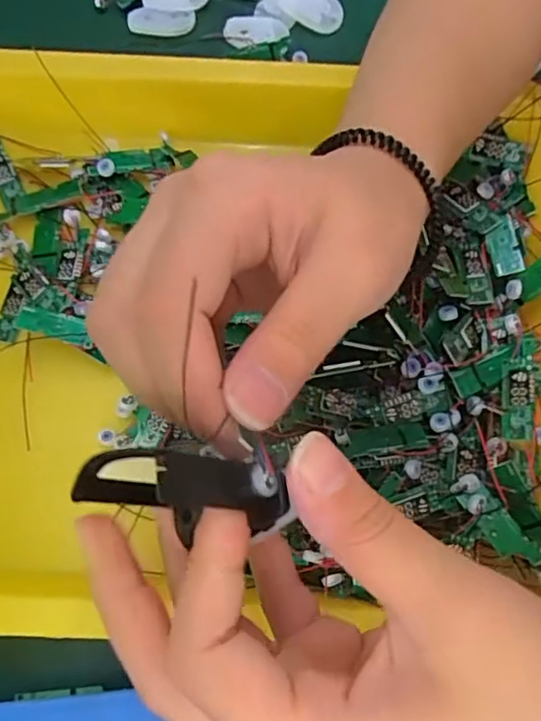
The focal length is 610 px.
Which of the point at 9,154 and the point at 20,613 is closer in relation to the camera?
the point at 20,613

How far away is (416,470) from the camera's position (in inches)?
9.76

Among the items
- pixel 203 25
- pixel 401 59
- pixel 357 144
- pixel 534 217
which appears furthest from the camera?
pixel 203 25

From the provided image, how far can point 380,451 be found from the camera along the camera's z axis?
0.24 m

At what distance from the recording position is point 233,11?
35.8 centimetres

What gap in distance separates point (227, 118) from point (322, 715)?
0.28 metres

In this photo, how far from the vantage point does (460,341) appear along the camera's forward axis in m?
0.26

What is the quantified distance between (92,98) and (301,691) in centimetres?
28.6

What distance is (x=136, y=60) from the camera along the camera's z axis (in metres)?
0.31

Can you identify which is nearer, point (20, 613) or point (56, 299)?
point (20, 613)

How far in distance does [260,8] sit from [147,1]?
62 mm

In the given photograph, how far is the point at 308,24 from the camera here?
1.178 ft

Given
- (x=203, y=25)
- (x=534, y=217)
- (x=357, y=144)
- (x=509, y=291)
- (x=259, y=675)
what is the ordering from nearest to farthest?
(x=259, y=675) → (x=357, y=144) → (x=509, y=291) → (x=534, y=217) → (x=203, y=25)

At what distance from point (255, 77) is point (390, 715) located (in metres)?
0.28

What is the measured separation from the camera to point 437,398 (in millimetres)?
257

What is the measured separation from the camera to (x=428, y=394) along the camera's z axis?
0.838 ft

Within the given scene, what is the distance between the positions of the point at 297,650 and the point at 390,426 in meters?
0.11

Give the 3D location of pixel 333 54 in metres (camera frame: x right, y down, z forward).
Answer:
(0.035, -0.169, 0.366)

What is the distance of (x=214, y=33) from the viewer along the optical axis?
351 mm

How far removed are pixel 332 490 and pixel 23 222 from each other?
0.23m

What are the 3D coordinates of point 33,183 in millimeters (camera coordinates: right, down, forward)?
(-118, -87, 315)

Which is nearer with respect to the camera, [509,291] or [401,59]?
[401,59]

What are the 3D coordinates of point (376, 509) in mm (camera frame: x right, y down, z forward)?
(23, 33, 133)
